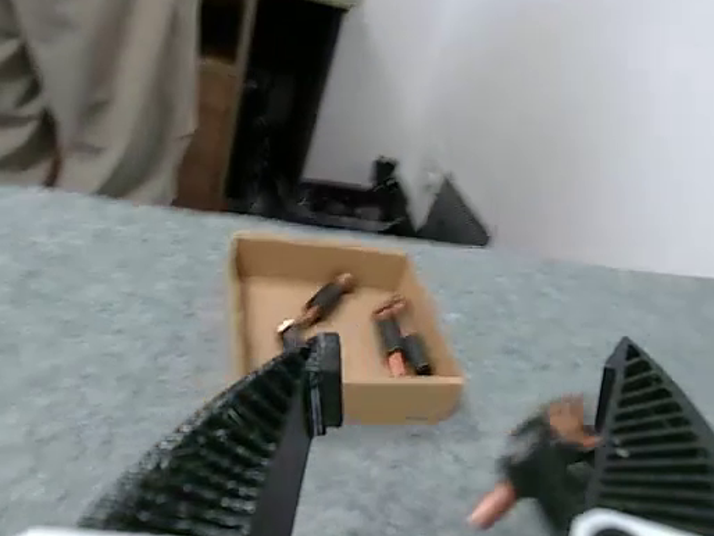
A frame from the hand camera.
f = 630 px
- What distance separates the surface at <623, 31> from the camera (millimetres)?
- About 999 millimeters.
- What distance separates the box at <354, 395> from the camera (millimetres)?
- About 397 millimeters.
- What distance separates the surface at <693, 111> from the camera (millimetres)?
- About 864 millimeters.
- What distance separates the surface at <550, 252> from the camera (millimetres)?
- About 1190 millimeters.
